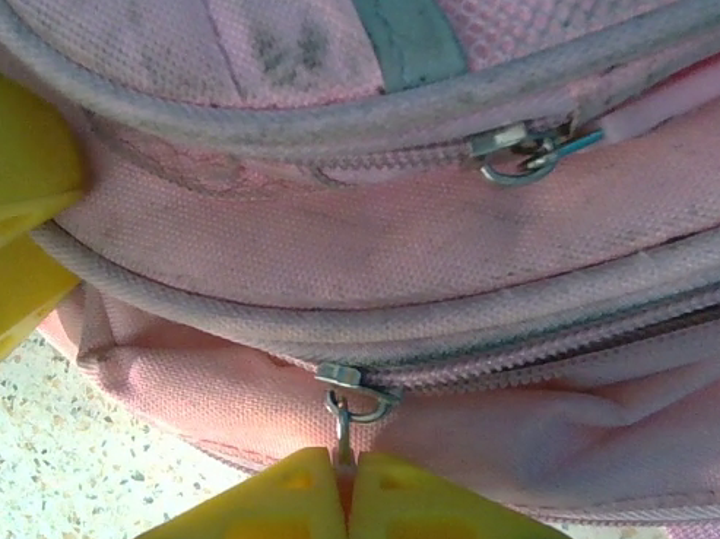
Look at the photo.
The spot at pixel column 123, row 371 has a depth from the camera of 4.2 inches.
The spot at pixel column 146, row 326 has a depth from the camera of 4.1 inches.
The photo places the spot at pixel column 672, row 310 at a depth of 3.1 inches.
